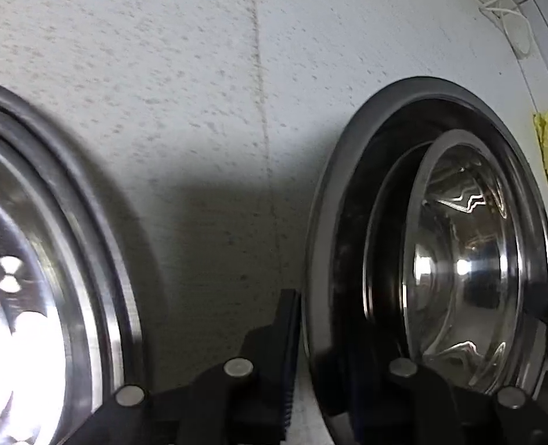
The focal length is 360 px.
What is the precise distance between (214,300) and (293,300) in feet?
0.202

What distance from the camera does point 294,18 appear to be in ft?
0.714

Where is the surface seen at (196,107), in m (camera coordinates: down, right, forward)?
(-0.057, -0.040, 0.170)

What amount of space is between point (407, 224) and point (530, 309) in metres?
0.128

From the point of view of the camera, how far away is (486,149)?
148 millimetres

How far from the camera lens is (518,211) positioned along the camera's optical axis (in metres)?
0.165

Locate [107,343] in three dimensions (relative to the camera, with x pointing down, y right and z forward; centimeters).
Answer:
(4.7, -6.6, 12.4)

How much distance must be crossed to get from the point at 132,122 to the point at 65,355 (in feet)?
0.346

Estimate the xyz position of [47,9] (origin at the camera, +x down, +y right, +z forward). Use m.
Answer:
(-0.108, -0.125, 0.135)

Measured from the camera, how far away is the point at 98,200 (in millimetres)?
132

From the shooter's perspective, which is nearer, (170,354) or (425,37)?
(170,354)

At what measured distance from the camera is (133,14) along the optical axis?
0.160 metres

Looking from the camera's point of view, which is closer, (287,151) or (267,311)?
(267,311)

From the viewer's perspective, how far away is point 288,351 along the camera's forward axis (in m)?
0.086

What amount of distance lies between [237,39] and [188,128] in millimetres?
70

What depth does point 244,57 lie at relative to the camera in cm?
19.0

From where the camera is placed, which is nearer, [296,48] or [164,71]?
[164,71]

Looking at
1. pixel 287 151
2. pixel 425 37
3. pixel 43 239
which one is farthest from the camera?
pixel 425 37

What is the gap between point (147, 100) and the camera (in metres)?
0.157

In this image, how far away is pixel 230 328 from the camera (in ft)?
0.510

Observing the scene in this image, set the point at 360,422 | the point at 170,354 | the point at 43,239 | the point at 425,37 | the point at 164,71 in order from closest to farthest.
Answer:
the point at 360,422 → the point at 43,239 → the point at 170,354 → the point at 164,71 → the point at 425,37

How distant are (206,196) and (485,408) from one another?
0.139 m

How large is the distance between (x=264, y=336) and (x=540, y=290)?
168mm
